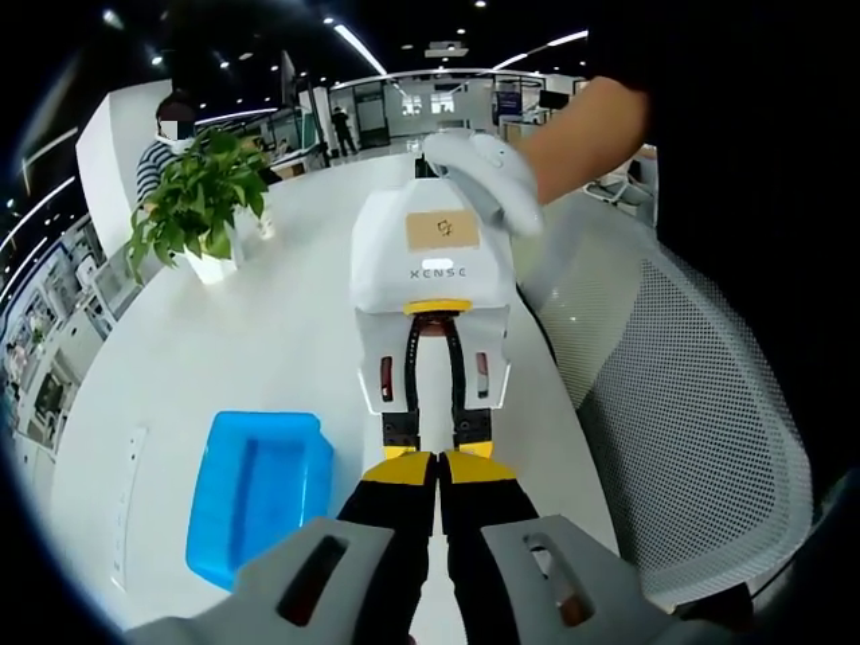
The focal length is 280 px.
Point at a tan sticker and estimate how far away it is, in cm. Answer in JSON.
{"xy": [437, 229], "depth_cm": 9.4}
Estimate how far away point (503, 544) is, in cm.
4.6
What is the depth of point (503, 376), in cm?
16.1
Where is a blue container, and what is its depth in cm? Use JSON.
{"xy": [264, 477], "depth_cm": 20.8}
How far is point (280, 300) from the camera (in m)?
0.43
